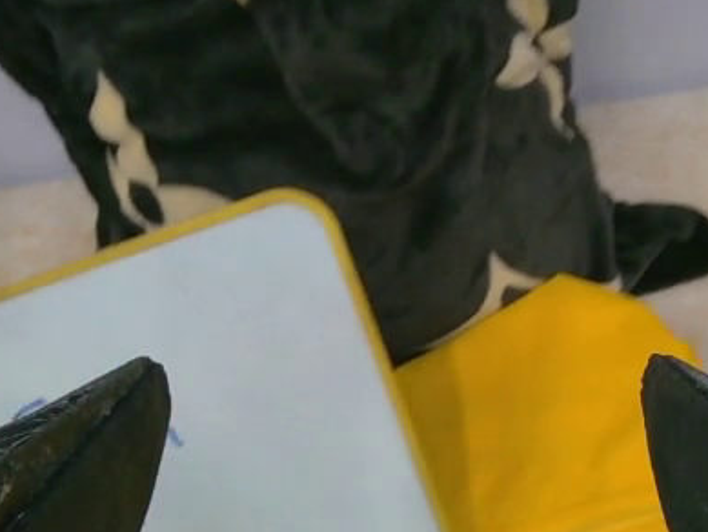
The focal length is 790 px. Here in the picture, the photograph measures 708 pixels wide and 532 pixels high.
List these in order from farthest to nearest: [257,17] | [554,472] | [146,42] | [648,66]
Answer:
[648,66] → [554,472] → [146,42] → [257,17]

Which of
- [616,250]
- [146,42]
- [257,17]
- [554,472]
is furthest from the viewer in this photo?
[616,250]

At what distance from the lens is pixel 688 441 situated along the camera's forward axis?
0.118 m

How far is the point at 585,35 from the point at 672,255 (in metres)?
0.219

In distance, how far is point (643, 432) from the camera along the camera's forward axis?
440 mm

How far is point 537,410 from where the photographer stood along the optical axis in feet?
1.566

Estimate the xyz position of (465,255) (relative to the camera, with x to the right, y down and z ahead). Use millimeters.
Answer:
(69, -6, 484)

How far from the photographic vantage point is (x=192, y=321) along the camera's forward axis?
14.40 inches

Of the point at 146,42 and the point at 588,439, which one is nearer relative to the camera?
the point at 146,42

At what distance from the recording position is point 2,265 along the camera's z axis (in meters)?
0.748

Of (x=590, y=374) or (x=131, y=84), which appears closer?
(x=131, y=84)

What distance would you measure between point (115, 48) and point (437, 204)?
194 millimetres

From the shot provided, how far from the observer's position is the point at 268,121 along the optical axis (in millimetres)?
419

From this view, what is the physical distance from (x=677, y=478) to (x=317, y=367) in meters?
0.261

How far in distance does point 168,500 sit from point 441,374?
0.199m

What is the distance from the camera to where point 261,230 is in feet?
1.171

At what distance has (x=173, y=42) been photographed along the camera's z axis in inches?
16.11

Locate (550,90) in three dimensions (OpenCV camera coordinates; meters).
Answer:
(0.131, -0.116, 0.512)

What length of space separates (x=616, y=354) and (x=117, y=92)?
32.8 cm

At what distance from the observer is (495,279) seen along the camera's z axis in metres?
0.504

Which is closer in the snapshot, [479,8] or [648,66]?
[479,8]

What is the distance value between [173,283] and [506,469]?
0.230 meters

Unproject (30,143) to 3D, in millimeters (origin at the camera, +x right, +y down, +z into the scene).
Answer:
(-310, -119, 788)
